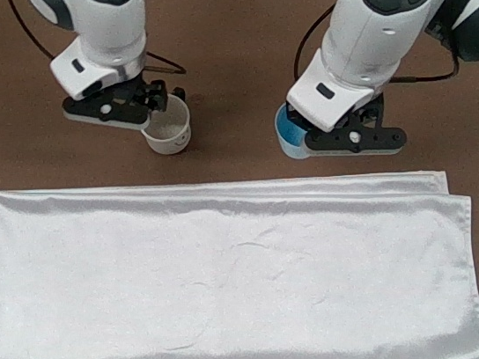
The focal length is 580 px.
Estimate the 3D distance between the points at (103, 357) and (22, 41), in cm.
66.0
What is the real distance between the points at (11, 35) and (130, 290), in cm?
59.7
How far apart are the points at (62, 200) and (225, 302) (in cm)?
35.3
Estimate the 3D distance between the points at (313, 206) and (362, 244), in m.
0.109
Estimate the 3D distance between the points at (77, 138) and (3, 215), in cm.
19.9
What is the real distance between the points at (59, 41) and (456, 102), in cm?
82.0
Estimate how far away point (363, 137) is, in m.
0.663
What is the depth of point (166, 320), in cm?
101.3
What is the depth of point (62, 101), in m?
1.173
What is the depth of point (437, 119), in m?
1.136
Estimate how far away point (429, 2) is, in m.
0.517
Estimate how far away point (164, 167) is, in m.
1.114
